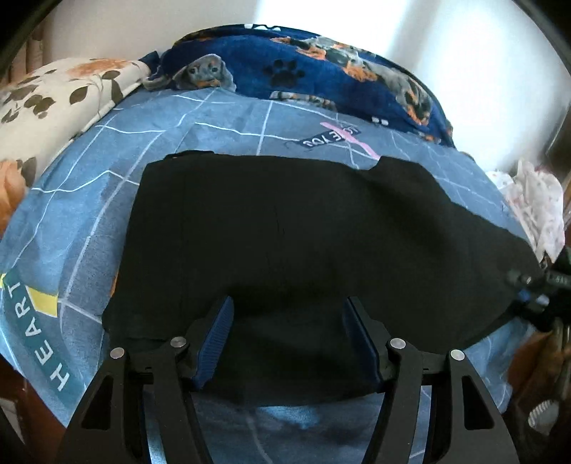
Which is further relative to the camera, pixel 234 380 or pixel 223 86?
pixel 223 86

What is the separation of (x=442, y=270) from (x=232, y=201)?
7.27 inches

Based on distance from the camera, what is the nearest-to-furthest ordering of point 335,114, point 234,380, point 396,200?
1. point 234,380
2. point 396,200
3. point 335,114

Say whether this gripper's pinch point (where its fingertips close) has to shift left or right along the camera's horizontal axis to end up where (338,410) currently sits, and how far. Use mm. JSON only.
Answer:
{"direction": "right", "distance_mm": 30}

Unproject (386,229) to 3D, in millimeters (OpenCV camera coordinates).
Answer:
(83, -10, 170)

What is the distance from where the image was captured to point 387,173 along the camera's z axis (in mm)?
218

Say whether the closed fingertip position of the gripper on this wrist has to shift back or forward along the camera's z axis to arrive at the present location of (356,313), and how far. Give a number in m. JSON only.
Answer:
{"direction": "back", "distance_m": 0.036}

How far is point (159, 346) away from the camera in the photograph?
88 millimetres

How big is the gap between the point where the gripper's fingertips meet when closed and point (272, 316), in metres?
0.016

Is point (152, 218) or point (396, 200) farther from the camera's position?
point (396, 200)

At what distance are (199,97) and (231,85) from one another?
0.067m

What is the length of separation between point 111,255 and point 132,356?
0.086 meters

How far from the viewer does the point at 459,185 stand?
1.149 feet

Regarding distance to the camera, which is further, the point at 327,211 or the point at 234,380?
the point at 327,211

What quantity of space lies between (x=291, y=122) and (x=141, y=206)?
0.256 m

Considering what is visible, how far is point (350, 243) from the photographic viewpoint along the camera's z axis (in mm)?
153

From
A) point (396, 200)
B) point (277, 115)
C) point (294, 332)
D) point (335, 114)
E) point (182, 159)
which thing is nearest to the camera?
point (294, 332)

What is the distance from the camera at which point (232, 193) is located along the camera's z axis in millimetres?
151

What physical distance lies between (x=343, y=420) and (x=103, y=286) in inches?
6.69

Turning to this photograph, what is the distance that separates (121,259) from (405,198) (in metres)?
0.239

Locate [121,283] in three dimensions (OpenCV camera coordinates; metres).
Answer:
(-0.096, 0.024, 0.099)

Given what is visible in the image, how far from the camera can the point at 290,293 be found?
125 millimetres

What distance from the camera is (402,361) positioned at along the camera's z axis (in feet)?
0.200

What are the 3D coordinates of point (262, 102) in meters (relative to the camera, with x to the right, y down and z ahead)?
(-0.042, -0.245, 0.330)

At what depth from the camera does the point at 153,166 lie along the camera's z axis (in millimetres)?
148

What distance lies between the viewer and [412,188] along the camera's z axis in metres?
0.207

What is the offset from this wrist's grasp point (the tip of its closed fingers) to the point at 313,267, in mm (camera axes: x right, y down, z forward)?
(17, -18, 5)
